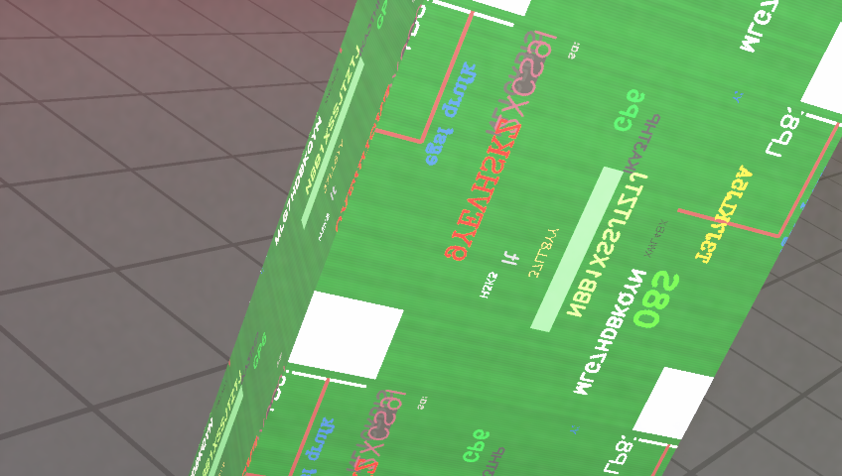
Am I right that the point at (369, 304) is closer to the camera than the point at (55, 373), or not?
yes
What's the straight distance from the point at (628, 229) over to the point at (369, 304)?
5.1 centimeters
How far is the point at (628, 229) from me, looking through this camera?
25.6 centimeters
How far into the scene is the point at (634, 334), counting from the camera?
26.8 centimeters
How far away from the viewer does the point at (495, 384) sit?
26.7 centimeters
